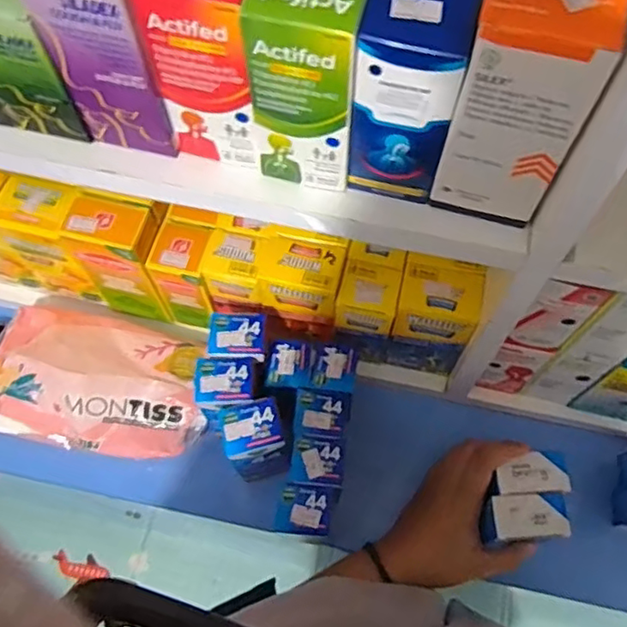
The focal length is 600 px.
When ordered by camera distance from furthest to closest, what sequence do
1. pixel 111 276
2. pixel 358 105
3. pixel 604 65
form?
1. pixel 111 276
2. pixel 358 105
3. pixel 604 65

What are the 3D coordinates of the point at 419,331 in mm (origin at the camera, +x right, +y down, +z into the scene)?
(85, 14, 480)

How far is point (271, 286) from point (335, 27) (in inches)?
9.50

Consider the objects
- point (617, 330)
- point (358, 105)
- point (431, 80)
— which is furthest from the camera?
point (617, 330)

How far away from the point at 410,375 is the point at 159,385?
22.8 centimetres

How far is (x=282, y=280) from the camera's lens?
468 mm

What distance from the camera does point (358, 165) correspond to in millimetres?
328

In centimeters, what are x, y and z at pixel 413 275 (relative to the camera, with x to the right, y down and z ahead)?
(7.8, -2.9, 46.1)

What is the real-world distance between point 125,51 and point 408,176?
0.153 meters

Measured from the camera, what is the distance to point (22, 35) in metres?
0.301

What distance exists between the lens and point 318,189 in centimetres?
34.7

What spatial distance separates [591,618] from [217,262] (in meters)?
1.122

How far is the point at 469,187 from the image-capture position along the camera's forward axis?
31.8 centimetres

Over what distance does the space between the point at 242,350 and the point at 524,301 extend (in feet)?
0.706

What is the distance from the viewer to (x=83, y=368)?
54.0cm

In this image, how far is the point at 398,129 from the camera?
11.66 inches

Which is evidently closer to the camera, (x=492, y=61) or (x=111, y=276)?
(x=492, y=61)

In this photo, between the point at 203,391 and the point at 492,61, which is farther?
the point at 203,391

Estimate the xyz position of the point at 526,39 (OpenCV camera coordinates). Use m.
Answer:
(0.084, -0.108, 0.234)

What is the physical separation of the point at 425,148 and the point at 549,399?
13.06 inches

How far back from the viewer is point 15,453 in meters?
1.134

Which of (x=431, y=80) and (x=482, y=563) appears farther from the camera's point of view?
(x=482, y=563)

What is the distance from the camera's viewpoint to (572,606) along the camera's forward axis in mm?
1189
